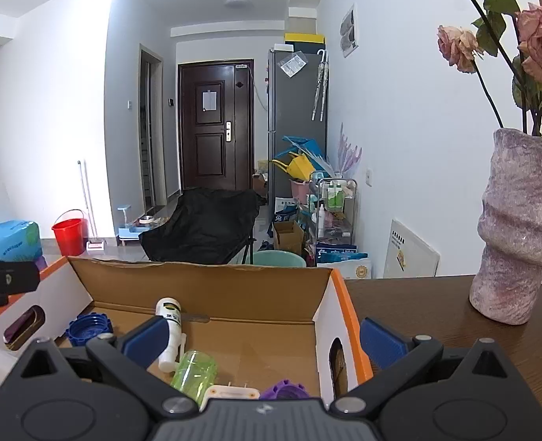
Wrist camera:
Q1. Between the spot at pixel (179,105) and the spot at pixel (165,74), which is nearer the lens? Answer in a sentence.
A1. The spot at pixel (165,74) is in front.

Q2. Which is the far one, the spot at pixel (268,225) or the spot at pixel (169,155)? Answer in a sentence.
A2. I'd go with the spot at pixel (169,155).

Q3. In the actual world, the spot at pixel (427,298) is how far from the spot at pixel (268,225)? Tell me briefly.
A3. Close to 232 cm.

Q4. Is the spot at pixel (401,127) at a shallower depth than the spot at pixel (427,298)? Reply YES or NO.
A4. NO

